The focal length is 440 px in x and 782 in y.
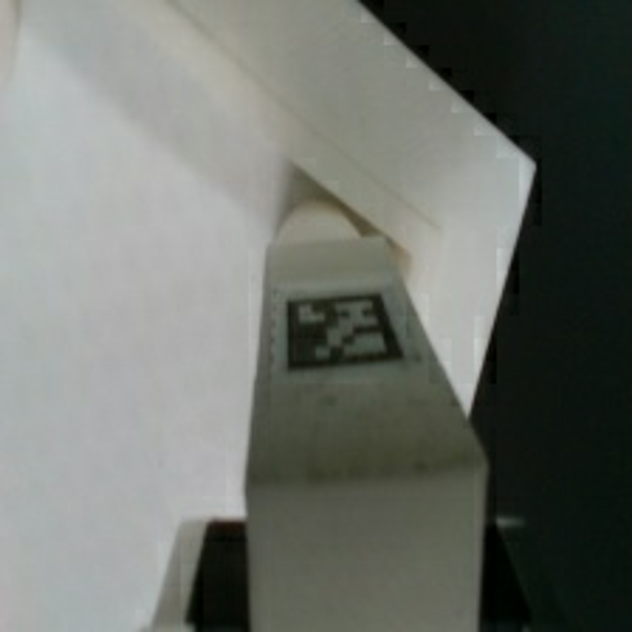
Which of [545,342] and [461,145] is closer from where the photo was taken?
[461,145]

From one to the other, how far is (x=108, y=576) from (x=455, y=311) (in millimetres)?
128

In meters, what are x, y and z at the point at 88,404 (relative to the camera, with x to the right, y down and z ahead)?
(-0.077, 0.018, 0.149)

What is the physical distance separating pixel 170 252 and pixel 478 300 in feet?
0.311

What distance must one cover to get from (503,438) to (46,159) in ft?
0.531

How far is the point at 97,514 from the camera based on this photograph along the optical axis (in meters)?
0.154

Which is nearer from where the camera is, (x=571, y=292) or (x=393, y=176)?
(x=393, y=176)

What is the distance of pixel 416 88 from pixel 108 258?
99 millimetres

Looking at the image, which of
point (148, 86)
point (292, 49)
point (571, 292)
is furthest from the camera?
point (571, 292)

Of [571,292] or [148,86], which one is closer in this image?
[148,86]

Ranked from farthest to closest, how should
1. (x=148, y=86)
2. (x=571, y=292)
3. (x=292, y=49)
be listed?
1. (x=571, y=292)
2. (x=148, y=86)
3. (x=292, y=49)

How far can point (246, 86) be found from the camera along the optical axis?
0.111 m

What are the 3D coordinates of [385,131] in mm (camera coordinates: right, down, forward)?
(17, -26, 114)

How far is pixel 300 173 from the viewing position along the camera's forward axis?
142mm

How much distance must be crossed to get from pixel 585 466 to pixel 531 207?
0.062 m

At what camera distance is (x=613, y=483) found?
170 millimetres

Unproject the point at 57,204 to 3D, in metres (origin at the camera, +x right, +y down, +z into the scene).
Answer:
(-0.082, -0.019, 0.139)

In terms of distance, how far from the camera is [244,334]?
149 millimetres

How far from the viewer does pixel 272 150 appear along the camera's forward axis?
14.2 cm

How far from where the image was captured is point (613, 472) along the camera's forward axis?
0.169 meters

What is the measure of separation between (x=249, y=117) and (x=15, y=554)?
0.401 ft

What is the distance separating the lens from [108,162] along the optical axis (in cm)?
13.9

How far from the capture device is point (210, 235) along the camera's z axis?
14.4 cm
